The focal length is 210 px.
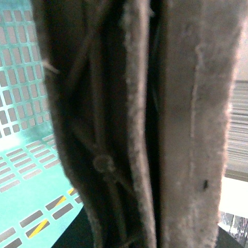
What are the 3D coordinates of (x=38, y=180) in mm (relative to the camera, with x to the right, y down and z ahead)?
(-111, 74, 261)

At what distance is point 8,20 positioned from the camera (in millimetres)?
251

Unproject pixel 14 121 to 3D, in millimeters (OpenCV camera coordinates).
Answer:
(-163, -4, 297)

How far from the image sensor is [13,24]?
25.7 centimetres

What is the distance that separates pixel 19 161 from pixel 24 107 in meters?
0.079

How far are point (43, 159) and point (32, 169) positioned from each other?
0.89 inches

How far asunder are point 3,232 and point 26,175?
0.078m

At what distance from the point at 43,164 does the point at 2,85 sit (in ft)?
0.397

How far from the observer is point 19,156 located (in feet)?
0.964

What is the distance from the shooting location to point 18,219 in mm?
216

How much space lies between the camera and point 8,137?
299mm

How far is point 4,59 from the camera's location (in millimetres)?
261

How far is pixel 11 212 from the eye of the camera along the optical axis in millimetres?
222

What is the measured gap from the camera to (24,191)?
0.813ft

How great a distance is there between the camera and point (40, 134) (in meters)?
0.332

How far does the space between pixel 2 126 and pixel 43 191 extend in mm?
117

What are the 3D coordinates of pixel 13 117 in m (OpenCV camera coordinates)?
(-0.162, -0.009, 0.294)
